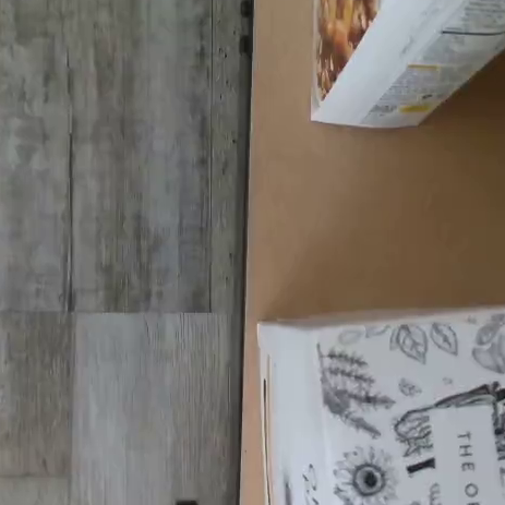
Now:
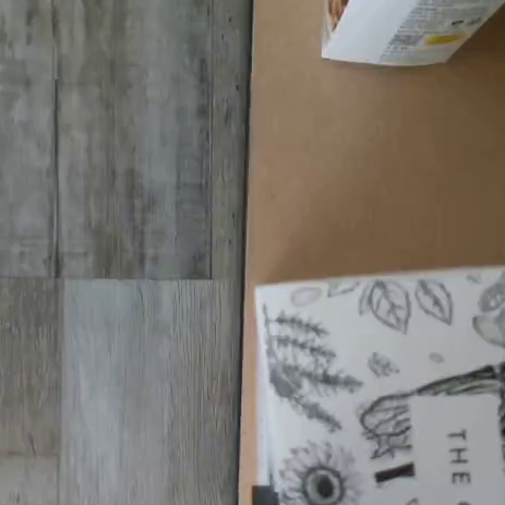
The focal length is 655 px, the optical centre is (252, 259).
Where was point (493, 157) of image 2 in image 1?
[459, 206]
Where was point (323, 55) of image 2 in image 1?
[312, 118]
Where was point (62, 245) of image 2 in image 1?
[75, 283]
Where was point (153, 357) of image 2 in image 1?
[157, 384]
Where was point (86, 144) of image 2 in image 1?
[98, 191]
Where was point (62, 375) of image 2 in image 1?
[74, 402]
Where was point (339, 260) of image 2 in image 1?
[328, 295]
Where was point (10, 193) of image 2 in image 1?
[28, 235]
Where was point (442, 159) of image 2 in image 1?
[415, 208]
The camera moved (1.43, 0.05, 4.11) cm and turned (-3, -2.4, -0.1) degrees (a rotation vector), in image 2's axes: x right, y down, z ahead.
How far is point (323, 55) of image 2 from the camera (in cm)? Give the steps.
In image 1: (312, 118)
Lens distortion: small
With the camera's turn undone = (312, 118) rotated by (3, 2.4, 0.1) degrees = (341, 81)
Parallax in y = 81 - 55 = 26 px
Pixels from centre = 81 - 259 = -178 px
Depth = (focal length * move down - pixels from centre * move ahead) / parallax = (655 * 0.05 - (-178) * 4.11) / 26 = (32.75 - (-731.58)) / 26 = 764.33 / 26 = 29.4 cm
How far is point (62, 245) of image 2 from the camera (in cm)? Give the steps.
In image 1: (75, 283)
Lens distortion: small
With the camera's turn undone = (75, 283) rotated by (3, 2.4, 0.1) degrees = (104, 248)
Parallax in x = 104 - 62 = 42 px
Pixels from centre = 104 - 252 = -148 px
Depth = (focal length * move right - pixels from centre * move ahead) / parallax = (655 * 1.43 - (-148) * 4.11) / 42 = (936.65 - (-608.28)) / 42 = 1544.93 / 42 = 36.8 cm
